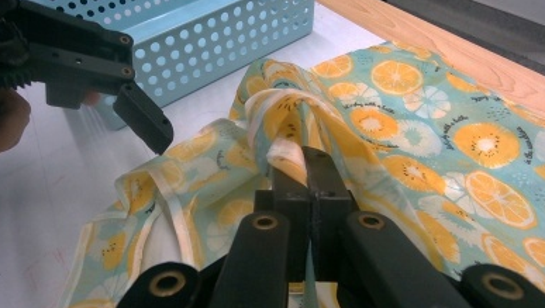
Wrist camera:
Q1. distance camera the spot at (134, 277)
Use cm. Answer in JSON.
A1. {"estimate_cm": 21.7}

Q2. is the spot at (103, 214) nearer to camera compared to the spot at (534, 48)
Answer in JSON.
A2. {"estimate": true}

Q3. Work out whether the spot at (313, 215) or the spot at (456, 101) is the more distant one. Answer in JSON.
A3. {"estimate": "spot at (456, 101)"}

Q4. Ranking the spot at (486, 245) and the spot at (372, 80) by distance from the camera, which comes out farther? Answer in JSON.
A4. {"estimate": "spot at (372, 80)"}

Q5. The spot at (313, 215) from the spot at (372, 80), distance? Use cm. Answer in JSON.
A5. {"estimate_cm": 26.9}

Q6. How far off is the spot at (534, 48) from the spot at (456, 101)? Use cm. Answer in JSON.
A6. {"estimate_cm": 142.1}

